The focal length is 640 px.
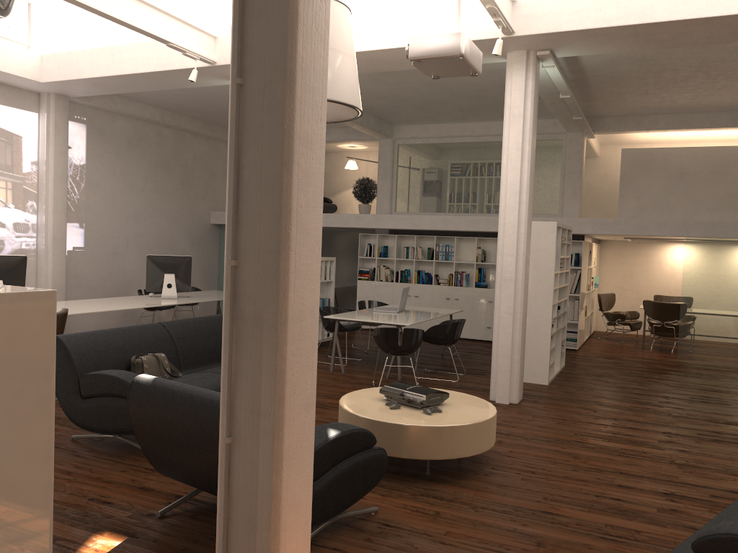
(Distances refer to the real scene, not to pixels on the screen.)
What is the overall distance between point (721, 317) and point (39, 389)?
44.4ft

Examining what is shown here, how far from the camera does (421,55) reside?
6132mm

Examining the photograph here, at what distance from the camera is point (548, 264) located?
10.5 metres

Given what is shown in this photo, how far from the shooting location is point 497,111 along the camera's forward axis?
14450 mm

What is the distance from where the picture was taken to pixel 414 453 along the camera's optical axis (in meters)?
5.83

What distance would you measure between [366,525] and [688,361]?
10.9 m

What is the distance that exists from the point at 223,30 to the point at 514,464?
29.7 ft

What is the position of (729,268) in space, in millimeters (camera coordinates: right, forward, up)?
(7410, 13130, 170)

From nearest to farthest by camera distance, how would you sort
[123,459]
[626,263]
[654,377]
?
[123,459] → [654,377] → [626,263]

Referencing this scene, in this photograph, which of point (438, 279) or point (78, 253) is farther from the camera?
point (438, 279)

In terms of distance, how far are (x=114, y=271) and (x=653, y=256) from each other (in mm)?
14171

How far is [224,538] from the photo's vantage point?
3.45 metres

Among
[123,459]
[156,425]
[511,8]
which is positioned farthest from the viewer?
[511,8]

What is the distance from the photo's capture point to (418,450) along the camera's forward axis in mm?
5830

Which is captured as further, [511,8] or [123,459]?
[511,8]

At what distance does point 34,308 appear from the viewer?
9.62ft

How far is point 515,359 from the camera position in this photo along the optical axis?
9.14m

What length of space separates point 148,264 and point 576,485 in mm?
9629

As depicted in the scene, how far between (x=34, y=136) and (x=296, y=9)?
1168 cm

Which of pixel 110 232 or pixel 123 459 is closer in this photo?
pixel 123 459

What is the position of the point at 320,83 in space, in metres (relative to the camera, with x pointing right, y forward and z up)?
(-0.26, 3.48, 1.05)

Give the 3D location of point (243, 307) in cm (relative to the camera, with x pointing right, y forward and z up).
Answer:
(-67, 338, -16)

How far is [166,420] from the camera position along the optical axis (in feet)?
14.9
